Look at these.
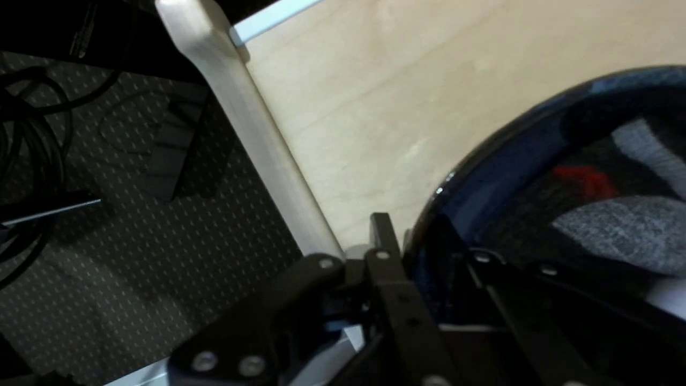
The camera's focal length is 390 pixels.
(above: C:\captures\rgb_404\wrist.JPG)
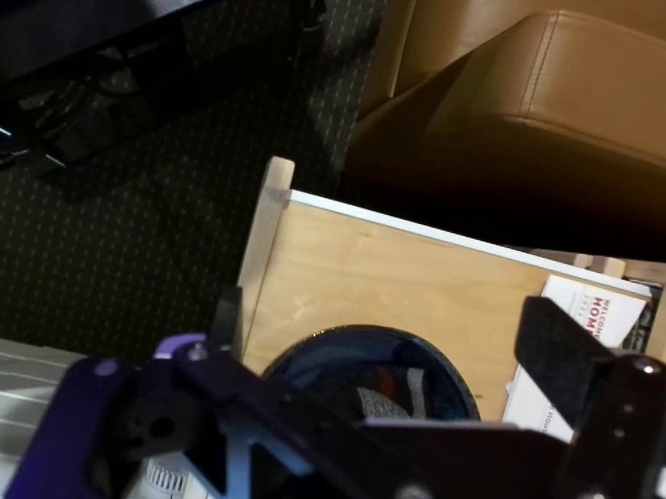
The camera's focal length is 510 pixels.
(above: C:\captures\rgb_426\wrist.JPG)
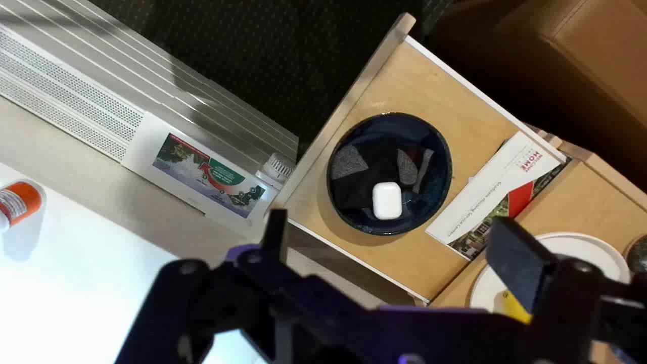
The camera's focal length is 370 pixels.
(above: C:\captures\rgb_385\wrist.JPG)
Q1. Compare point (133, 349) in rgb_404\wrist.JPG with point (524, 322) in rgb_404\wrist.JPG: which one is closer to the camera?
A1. Point (524, 322) in rgb_404\wrist.JPG.

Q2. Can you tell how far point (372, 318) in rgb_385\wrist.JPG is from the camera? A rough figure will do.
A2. Approximately 8cm.

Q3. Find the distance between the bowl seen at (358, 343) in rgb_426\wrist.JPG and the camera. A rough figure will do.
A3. Approximately 42cm.

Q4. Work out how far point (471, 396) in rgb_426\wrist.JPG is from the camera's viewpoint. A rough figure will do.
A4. Approximately 42cm.

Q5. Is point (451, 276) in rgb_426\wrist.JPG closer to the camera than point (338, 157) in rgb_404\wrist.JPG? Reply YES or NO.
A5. NO.

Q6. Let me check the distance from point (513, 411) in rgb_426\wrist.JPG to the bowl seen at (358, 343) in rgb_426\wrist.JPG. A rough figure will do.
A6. Approximately 16cm.

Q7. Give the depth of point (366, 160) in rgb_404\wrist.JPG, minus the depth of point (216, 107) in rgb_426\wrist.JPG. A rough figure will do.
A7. -87cm.

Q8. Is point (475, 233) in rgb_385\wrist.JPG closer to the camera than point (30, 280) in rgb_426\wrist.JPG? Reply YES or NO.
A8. YES.

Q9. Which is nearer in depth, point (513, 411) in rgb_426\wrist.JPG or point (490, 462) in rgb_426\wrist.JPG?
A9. Point (490, 462) in rgb_426\wrist.JPG.

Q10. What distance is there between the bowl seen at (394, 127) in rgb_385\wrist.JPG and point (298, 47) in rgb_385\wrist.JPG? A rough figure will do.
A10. Approximately 74cm.

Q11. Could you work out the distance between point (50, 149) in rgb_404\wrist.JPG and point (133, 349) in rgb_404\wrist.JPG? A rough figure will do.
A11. Approximately 87cm.

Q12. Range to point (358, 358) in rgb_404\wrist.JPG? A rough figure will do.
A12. Approximately 9cm.

